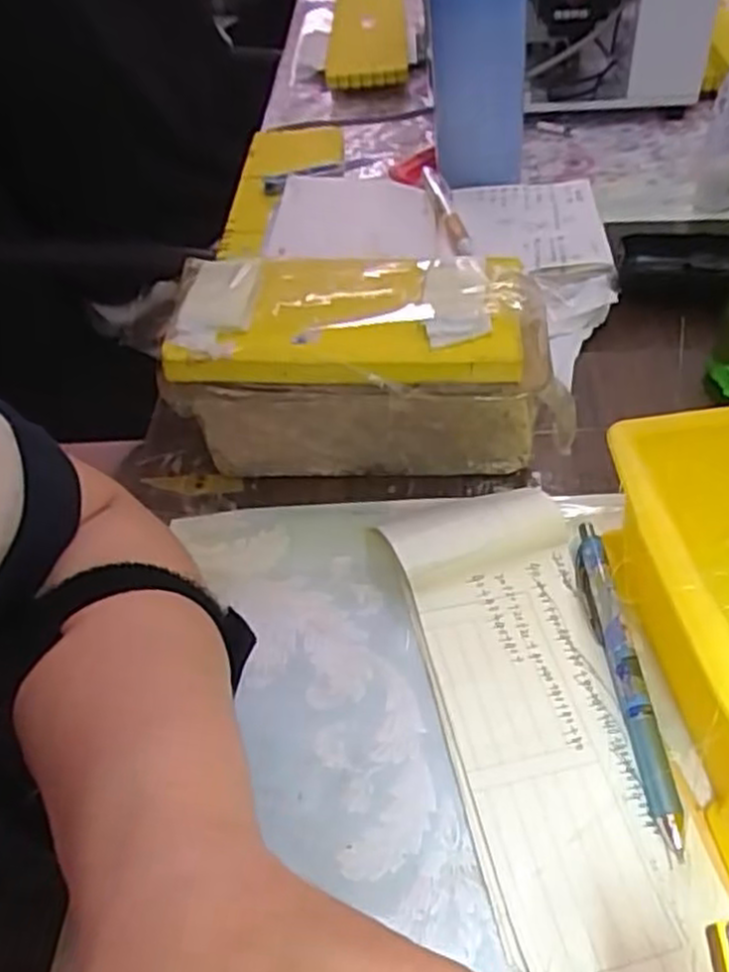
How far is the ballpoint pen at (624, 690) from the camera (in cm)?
30.8
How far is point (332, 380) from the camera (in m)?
0.34
